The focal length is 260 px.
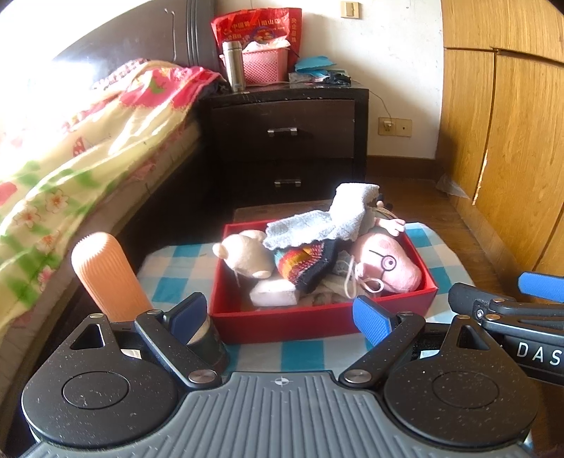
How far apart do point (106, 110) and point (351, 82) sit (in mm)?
824

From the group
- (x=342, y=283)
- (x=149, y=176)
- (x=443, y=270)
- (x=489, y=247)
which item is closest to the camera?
(x=342, y=283)

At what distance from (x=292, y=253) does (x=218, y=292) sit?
10.8 centimetres

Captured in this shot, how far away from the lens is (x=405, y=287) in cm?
31.2

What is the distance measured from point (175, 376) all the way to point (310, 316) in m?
0.251

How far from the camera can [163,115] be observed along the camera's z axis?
0.624 meters

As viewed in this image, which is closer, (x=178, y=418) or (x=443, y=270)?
(x=178, y=418)

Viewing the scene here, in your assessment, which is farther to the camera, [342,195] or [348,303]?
[342,195]

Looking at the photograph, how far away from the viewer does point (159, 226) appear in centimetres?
59.8

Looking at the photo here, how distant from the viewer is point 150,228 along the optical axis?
0.560 metres

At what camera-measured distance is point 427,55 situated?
842 millimetres

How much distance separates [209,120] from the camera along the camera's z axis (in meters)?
0.792

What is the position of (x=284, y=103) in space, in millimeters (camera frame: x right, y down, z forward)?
(10, -412, 734)

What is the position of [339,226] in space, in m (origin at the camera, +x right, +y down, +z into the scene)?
(0.077, -0.016, 0.344)

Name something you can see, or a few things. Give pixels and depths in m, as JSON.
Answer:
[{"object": "pale blue towel", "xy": [317, 226], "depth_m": 0.367}, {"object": "floral quilt", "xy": [71, 148], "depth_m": 0.510}, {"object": "orange ribbed bottle", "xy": [106, 278], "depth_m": 0.217}, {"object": "dark nightstand", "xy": [289, 130], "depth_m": 0.771}, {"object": "blue-and-white checked cloth", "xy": [303, 356], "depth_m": 0.315}, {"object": "white block", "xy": [273, 294], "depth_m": 0.324}]

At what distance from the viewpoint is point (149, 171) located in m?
0.540

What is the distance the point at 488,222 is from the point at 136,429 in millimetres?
1033

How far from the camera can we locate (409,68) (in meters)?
0.907
